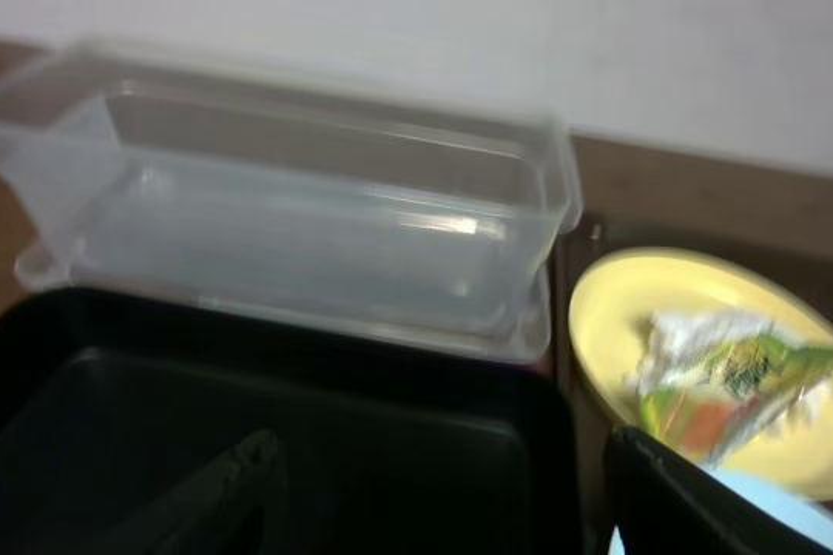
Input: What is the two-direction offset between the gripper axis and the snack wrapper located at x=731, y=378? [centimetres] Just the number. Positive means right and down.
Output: [+16.4, +10.2]
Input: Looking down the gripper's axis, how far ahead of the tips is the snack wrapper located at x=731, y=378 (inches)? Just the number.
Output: 6.2
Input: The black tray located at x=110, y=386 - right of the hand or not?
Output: no
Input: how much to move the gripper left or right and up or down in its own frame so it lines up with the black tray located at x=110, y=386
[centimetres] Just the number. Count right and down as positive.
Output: [-16.9, +8.9]
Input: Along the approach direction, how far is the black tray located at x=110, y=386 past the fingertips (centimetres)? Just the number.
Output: 13.2
